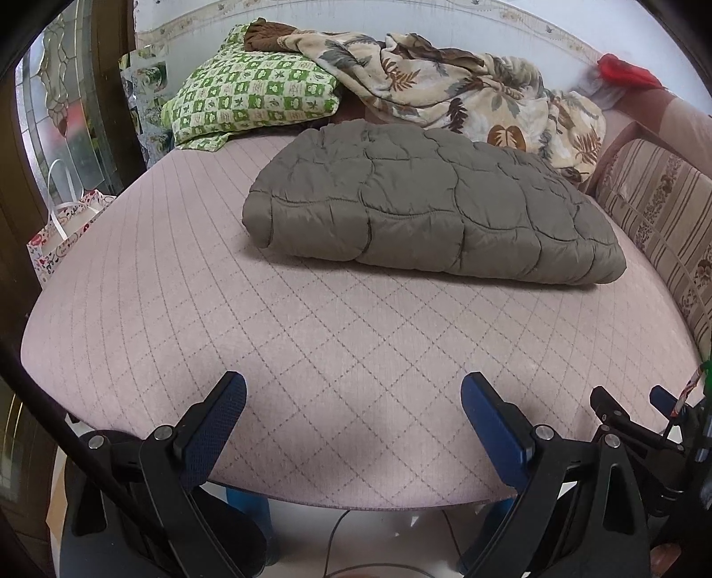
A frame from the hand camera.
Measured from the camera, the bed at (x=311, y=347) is 9.7 in away.
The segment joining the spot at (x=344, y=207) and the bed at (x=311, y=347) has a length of 5.3 in.
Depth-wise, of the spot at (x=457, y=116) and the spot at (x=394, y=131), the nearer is the spot at (x=394, y=131).
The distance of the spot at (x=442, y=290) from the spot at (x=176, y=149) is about 33.2 in.
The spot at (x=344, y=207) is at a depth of 9.8 in.
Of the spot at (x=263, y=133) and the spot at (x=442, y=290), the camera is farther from the spot at (x=263, y=133).
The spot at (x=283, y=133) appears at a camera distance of 25.2 in.
